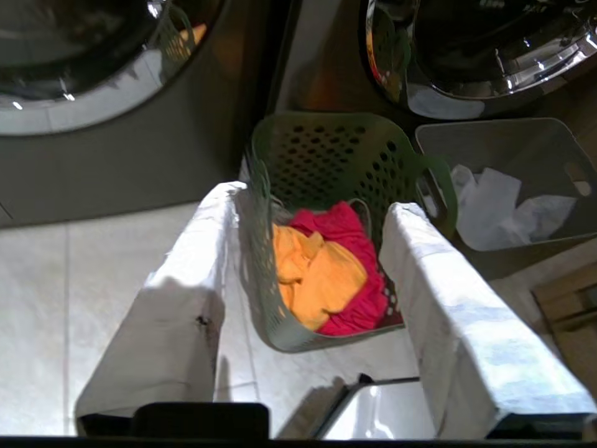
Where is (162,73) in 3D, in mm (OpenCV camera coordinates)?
(-194, -214, 563)

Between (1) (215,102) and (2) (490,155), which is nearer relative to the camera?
(1) (215,102)

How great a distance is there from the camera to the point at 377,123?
2.415 ft

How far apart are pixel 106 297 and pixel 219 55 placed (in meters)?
0.50

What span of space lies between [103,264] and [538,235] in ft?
2.92

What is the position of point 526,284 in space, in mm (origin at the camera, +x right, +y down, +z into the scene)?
(556, 149, 1023)

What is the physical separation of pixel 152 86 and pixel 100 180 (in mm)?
235

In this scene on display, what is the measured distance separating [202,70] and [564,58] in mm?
612

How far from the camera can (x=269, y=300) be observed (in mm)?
612

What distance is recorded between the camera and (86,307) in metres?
0.74

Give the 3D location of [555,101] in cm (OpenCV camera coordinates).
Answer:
(52.0, -24.9, 85.3)

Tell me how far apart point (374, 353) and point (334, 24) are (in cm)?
61.1

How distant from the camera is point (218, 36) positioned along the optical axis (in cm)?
54.3

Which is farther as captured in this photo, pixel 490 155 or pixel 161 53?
pixel 490 155

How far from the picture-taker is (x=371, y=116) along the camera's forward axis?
724mm

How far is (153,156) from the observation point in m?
0.70

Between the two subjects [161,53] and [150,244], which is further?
[150,244]

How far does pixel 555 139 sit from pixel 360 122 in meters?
0.44

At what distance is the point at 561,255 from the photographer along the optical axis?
1.09 m

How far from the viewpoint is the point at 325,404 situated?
29.83 inches

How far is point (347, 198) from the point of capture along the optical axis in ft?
2.93
